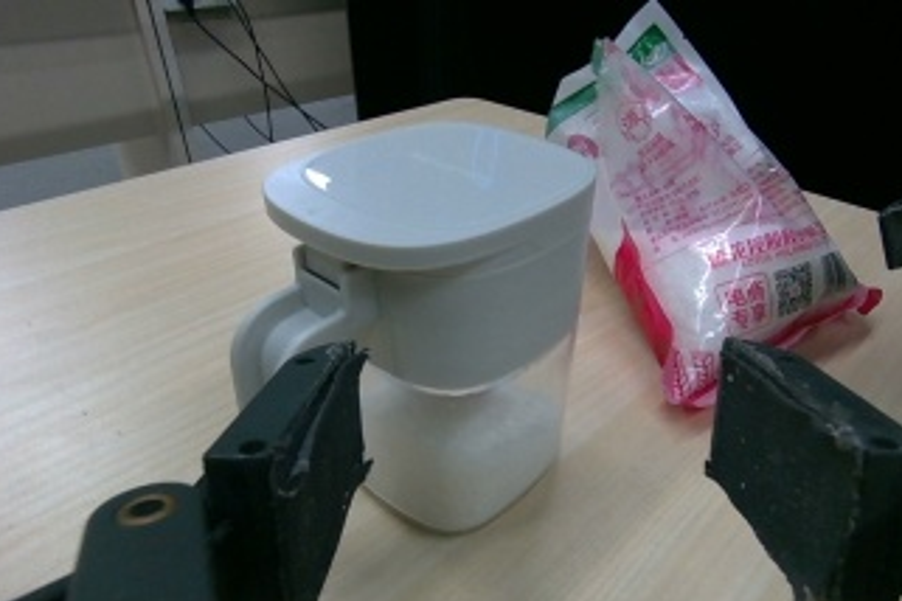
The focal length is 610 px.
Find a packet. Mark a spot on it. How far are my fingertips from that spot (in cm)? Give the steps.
Where the fingertips would meet: pixel (543, 377), depth ≈ 11.4 cm
Packet: pixel (720, 254), depth ≈ 26.5 cm
Forward = object depth - fingertip depth = 26.5 - 11.4 = 15.1 cm
Right of the fingertips ≈ 9.0 cm
Down from the fingertips ≈ -4.4 cm
Total distance = √(forward² + right² + down²) = √(15.1² + 9.0² + (-4.4)²) = 18.1 cm
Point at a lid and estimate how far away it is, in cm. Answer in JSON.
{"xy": [428, 195], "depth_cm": 15.7}
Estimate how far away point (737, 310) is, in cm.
25.9
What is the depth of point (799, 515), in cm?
7.8
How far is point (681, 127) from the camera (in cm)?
28.3
